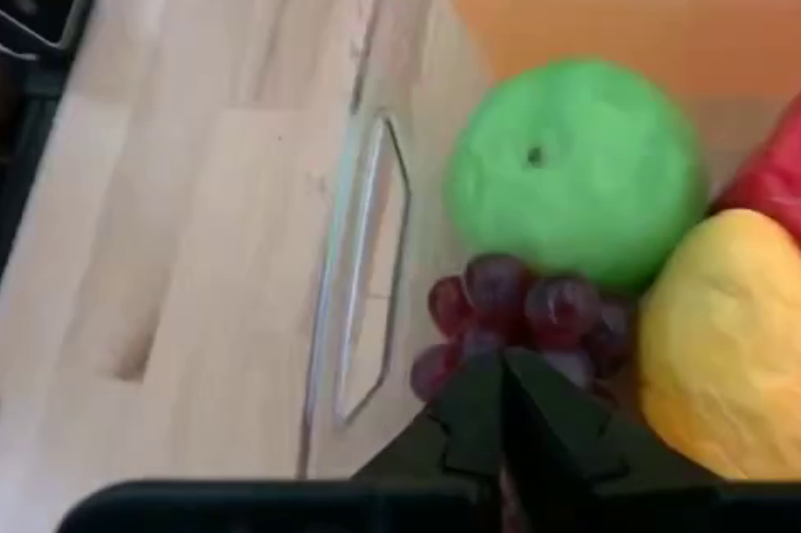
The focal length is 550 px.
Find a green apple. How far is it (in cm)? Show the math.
Pixel: (577, 184)
Endpoints: (460, 137), (705, 200)
Apparent size = √((705 - 460)² + (200 - 137)²) = 253 px
Physical size ≈ 6.9 cm
Distance = focal length × physical size / apparent size = 550 × 6.9 / 253 = 15.0 cm
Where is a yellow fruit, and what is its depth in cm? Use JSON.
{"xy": [774, 398], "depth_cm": 12.6}
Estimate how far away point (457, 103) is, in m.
0.237
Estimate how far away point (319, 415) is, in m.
0.219
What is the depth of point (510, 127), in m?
0.150
